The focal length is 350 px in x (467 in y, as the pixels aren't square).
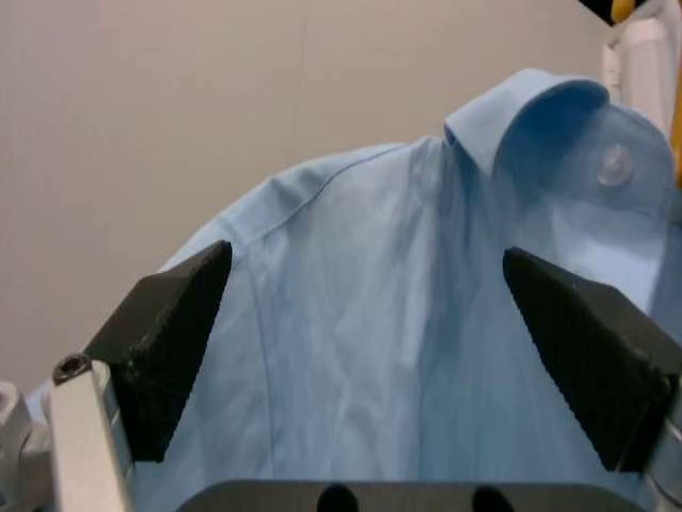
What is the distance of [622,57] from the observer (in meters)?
1.339

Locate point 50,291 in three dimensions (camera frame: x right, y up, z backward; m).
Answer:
(-0.421, -0.037, -0.498)

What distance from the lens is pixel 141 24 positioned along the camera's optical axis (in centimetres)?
61.0

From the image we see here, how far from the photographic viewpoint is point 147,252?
1.816 feet

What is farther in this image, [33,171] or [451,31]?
[451,31]

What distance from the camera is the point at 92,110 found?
0.559 metres

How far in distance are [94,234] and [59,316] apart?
0.332 ft

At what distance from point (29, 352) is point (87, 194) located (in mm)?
187

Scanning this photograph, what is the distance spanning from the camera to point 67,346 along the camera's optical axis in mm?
499

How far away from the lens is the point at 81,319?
1.671 ft

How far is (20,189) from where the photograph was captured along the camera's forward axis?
0.502 m

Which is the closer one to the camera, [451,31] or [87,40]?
[87,40]

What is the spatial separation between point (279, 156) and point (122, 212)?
282 mm

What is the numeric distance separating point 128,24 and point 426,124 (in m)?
0.642

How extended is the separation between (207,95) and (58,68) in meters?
0.226

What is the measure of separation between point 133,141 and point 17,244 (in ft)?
0.644

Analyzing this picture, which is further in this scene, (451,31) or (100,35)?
(451,31)

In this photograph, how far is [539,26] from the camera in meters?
1.130

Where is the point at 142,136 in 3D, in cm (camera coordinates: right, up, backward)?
(-33.4, 15.6, -58.2)

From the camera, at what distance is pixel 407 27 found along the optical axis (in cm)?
87.8

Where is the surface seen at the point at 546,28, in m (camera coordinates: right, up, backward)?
(0.698, 0.578, -1.142)
